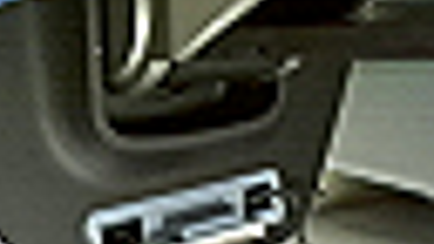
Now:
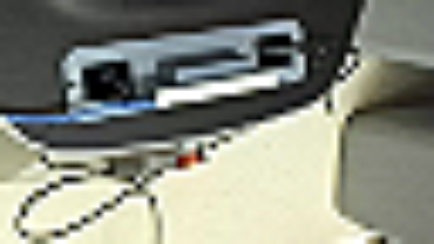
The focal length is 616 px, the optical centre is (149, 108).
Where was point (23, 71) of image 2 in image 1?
[49, 234]
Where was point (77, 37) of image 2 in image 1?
[96, 200]
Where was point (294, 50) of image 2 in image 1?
[273, 196]
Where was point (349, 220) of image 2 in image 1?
out of view
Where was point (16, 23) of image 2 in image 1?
[47, 194]
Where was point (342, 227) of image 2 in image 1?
out of view
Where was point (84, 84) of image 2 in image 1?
out of view
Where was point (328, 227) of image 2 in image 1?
out of view
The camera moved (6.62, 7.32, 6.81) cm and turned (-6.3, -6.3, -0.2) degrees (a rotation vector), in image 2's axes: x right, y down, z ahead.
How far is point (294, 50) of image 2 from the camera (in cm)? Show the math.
In image 1: (273, 196)
Lens distortion: small
Corrected for the turn = (273, 196) rotated by (6.3, 6.3, 0.2) degrees = (344, 130)
Shift in y = 130 - 50 = 80 px
Pixels from centre = 130 - 108 = 22 px
Depth = (focal length · move down - pixels from centre · move ahead) / shift = (616 · 7.32 - 22 · 6.81) / 80 = (4509.12 - 149.82) / 80 = 4359.3 / 80 = 54.5 cm
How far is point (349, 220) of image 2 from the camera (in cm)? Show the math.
In image 1: out of view, so can't triangulate
Depth ≈ 114.0 cm
